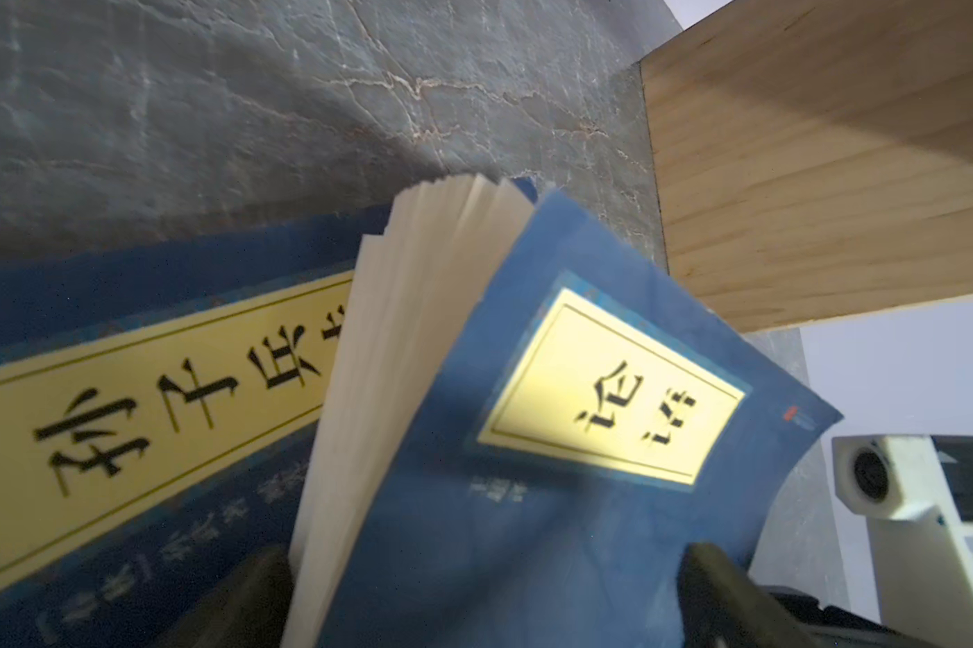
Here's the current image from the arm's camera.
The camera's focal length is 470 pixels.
Question: How far to the left or right of where the gripper is pointing is the yellow title label at column 608, row 402? No need to be exact.
Answer: Right 34 mm

Question: In the gripper's camera frame: up or down to point at the yellow title label at column 608, row 402?
Answer: Up

Question: How much does the wrist need to advance for the fingertips to be even with the yellow title label at column 608, row 402? No need to be exact.
Answer: 31 mm

